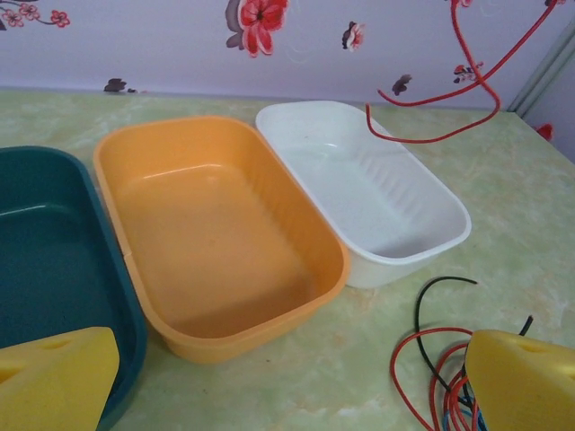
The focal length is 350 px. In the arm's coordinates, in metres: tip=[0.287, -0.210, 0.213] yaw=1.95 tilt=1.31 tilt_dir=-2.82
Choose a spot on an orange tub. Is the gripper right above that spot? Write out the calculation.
Orange tub: pixel (234, 258)
Going straight down, the gripper lands: below the image
Gap right in the image ≈ -0.015 m
Gap up in the image ≈ 0.165 m
Image right, in the arm's axes = (cos(yaw), sin(yaw)) = (cos(1.95), sin(1.95)) = (-0.370, 0.929)
Image up, in the arm's axes = (-sin(yaw), cos(yaw)) = (-0.929, -0.370)
Move = gap right × image right + gap up × image up = -0.015 × (-0.370, 0.929) + 0.165 × (-0.929, -0.370) = (-0.148, -0.075) m
Goal = tip + move = (0.287, -0.210) + (-0.148, -0.075) = (0.139, -0.285) m
Distance to move = √((-0.148)² + (-0.075)²) = 0.166 m
Lined up (within 0.02 m)? 0.166 ≥ 0.02, so no
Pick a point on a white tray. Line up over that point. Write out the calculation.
White tray: pixel (396, 215)
Going straight down, the gripper lands: below the image
Gap right in the image ≈ 0.169 m
Gap up in the image ≈ 0.260 m
Image right, in the arm's axes = (cos(yaw), sin(yaw)) = (cos(1.95), sin(1.95)) = (-0.370, 0.929)
Image up, in the arm's axes = (-sin(yaw), cos(yaw)) = (-0.929, -0.370)
Move = gap right × image right + gap up × image up = 0.169 × (-0.370, 0.929) + 0.260 × (-0.929, -0.370) = (-0.304, 0.061) m
Goal = tip + move = (0.287, -0.210) + (-0.304, 0.061) = (-0.017, -0.149) m
Distance to move = √((-0.304)² + 0.061²) = 0.310 m
Lined up already (within 0.02 m)? 0.310 ≥ 0.02, so no
